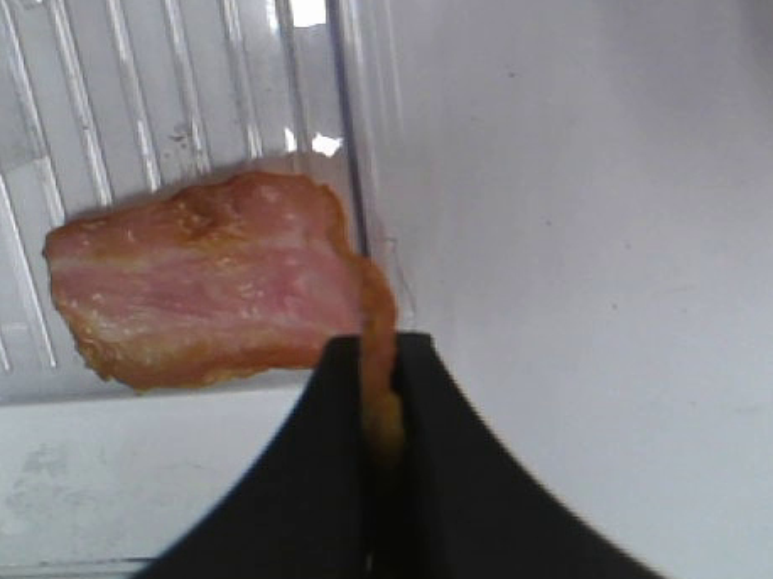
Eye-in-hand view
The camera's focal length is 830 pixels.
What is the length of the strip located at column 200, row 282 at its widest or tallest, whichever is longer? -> Around 65 millimetres
